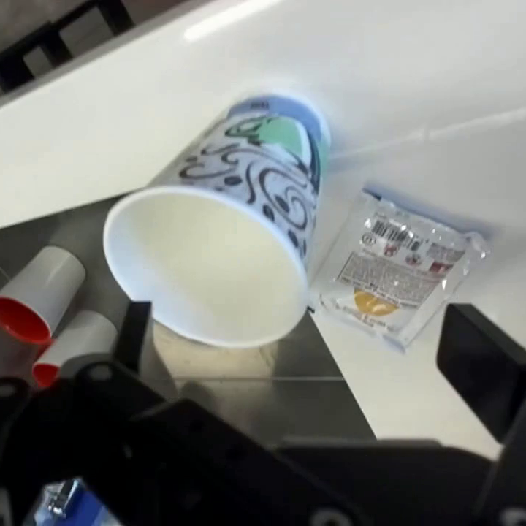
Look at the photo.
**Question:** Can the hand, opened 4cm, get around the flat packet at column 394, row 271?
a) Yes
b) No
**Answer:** b

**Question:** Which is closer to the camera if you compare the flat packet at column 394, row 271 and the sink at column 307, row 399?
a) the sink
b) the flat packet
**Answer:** b

